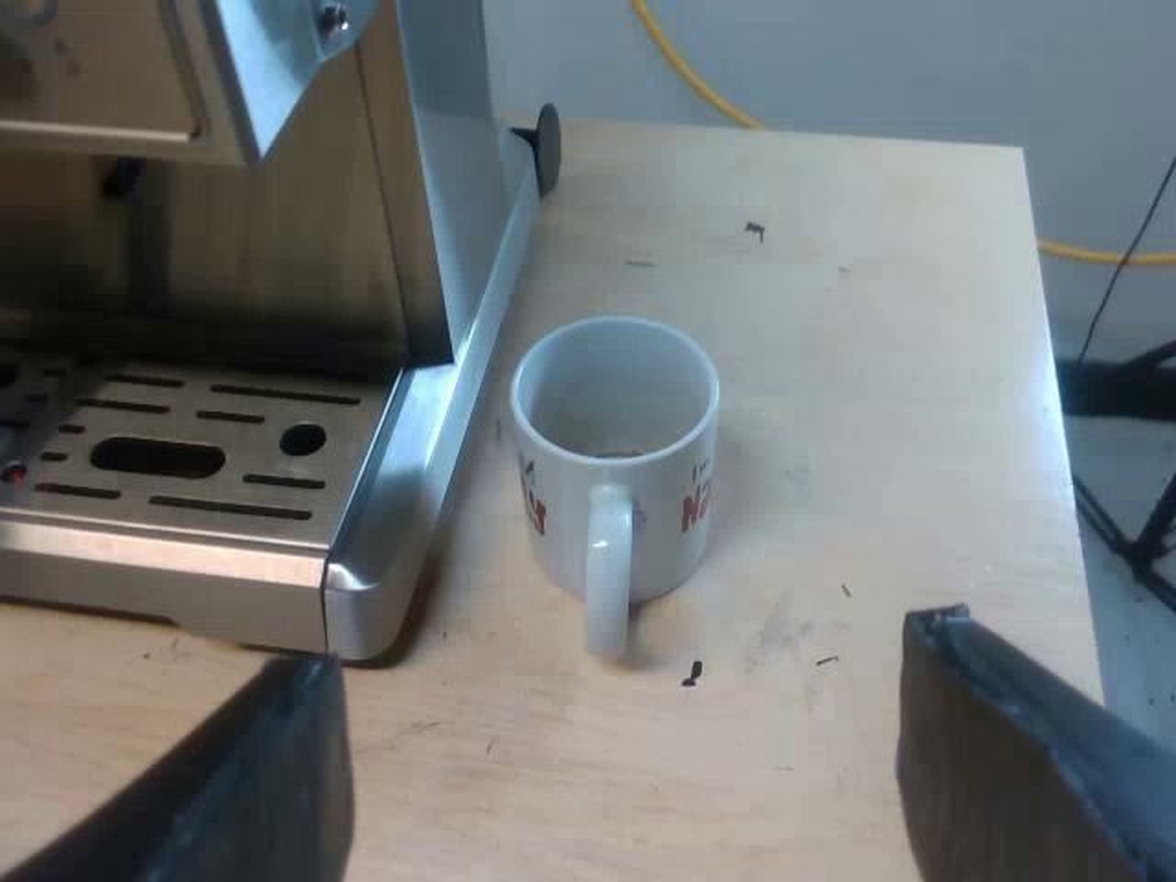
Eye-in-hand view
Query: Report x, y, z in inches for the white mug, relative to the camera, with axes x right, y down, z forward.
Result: [0.2, -1.1, 18.9]
